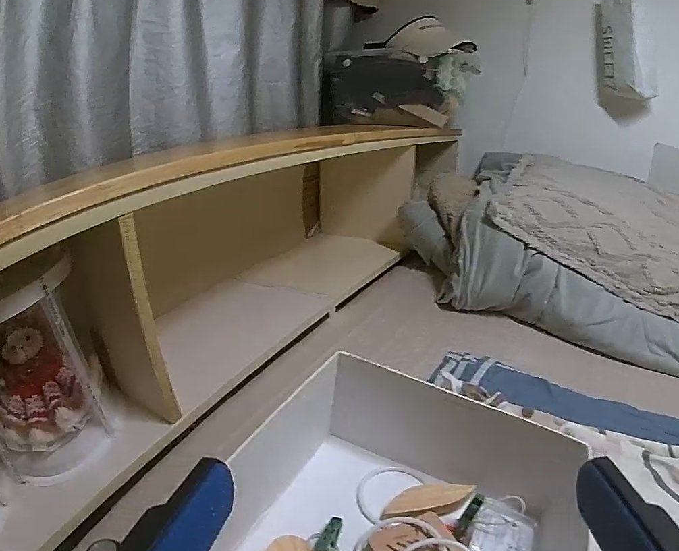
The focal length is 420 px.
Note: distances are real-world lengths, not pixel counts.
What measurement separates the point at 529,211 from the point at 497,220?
0.076m

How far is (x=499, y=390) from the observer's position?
52.6 centimetres

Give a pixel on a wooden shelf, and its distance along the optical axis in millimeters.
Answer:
(147, 187), 365 millimeters

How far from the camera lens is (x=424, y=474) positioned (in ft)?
1.301

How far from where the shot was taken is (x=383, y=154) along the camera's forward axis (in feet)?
3.039

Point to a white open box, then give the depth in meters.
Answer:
[446,406], 0.362 meters

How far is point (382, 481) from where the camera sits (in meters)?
0.388

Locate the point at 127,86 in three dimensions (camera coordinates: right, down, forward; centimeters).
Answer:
(-36.8, -33.4, 59.6)

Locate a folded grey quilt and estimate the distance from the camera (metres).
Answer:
[641,280], 0.646 metres

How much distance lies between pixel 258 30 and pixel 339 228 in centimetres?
53.7

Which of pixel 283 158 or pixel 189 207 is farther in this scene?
pixel 189 207

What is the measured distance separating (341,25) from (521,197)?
75.0 centimetres

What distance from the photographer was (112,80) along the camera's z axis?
0.562 meters

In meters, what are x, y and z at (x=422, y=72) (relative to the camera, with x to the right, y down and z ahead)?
(0.185, -0.511, 0.931)

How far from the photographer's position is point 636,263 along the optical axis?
0.657 meters

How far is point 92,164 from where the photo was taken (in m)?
0.569

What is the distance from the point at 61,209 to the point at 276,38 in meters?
0.757

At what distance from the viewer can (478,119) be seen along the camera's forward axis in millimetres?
1110

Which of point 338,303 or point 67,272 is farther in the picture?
point 338,303

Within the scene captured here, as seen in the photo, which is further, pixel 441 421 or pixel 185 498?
pixel 441 421
